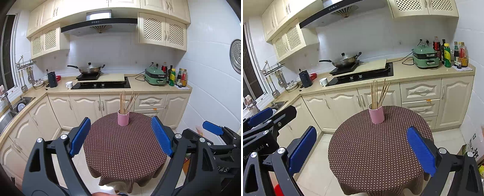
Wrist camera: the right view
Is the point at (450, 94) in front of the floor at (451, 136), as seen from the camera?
Yes.
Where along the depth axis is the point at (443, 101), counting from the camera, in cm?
93.6 cm.
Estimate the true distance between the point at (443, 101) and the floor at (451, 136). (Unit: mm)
525 mm.
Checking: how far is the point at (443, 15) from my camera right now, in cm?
69.1 cm.
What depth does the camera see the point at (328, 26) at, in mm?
1318 mm.
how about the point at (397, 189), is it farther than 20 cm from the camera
Yes.
